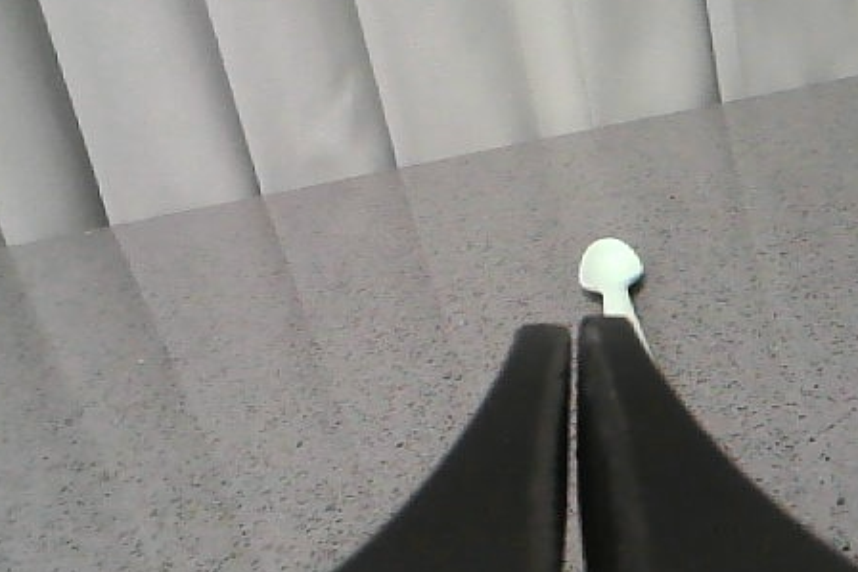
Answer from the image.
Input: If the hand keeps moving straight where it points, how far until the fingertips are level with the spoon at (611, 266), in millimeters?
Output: around 323 millimeters
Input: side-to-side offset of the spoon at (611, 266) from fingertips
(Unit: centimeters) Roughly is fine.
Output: right by 3 centimeters
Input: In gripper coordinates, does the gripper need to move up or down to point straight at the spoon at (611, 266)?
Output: down
